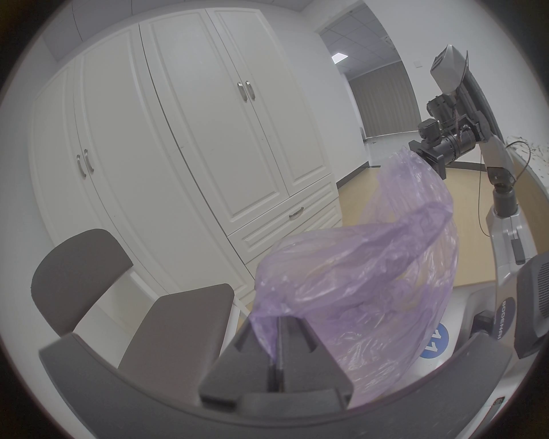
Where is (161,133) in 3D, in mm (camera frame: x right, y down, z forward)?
(-452, -347, 453)

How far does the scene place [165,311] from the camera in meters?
0.36

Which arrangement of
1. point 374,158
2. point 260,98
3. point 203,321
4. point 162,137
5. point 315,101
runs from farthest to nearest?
1. point 374,158
2. point 315,101
3. point 260,98
4. point 162,137
5. point 203,321

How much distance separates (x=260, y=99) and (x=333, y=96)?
1665 mm

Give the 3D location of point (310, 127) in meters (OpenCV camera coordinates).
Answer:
(0.222, -0.568, 0.802)

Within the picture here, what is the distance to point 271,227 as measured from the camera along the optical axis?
2.590 feet

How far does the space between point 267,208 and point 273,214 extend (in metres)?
0.05

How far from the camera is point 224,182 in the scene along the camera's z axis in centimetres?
63.2

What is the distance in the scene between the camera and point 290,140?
0.75 metres

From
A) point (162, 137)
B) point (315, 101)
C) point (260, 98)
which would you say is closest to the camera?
point (162, 137)

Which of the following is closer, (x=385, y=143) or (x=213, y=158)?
(x=213, y=158)

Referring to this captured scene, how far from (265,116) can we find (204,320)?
0.86 meters

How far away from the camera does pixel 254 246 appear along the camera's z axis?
2.497 feet

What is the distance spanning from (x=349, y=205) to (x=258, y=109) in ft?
3.94

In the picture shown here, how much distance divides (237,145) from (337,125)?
1.73m

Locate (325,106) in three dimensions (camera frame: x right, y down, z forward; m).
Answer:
(0.645, -1.420, 1.517)

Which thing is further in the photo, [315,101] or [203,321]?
[315,101]

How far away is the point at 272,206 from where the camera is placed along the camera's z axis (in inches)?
30.47

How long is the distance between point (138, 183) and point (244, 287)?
0.72m

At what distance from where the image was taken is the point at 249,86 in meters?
0.57

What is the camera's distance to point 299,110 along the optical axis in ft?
2.44

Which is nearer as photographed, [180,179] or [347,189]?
[180,179]

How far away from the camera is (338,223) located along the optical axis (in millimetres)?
1083
